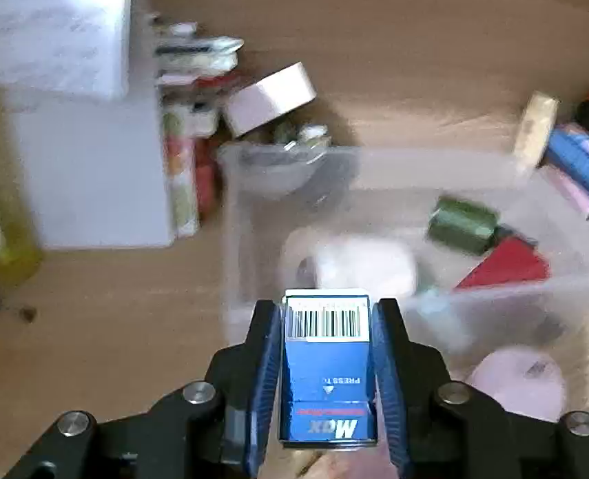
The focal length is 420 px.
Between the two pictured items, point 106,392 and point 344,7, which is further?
point 344,7

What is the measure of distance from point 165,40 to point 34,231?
180mm

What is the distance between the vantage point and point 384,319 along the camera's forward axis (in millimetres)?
105

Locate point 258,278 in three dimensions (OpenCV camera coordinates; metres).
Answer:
(-0.026, 0.028, 0.302)

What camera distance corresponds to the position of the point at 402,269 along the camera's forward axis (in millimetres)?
240

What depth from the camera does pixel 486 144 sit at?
1.499 feet

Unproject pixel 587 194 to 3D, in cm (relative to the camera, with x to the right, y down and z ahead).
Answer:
(31.4, -4.4, 37.6)

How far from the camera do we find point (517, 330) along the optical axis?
0.759ft

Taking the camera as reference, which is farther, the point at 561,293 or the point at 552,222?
the point at 552,222

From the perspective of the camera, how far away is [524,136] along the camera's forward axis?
421mm

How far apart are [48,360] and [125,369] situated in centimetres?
5.5

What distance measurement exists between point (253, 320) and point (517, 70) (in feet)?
1.45

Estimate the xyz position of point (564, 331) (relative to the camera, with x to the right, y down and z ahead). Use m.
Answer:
(0.186, 0.068, 0.249)

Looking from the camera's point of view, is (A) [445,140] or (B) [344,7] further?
(A) [445,140]

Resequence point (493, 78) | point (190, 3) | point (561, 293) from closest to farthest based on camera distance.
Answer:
point (561, 293) < point (190, 3) < point (493, 78)

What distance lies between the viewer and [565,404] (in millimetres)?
221

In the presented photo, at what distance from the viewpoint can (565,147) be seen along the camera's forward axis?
0.40m

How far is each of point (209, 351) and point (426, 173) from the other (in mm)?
206

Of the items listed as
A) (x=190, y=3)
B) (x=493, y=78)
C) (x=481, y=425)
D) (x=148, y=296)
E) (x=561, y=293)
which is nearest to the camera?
(x=481, y=425)

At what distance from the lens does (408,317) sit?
200 mm

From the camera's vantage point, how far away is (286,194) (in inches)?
12.48

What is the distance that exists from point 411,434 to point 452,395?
1.1cm

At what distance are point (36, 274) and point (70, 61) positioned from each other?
0.564 feet
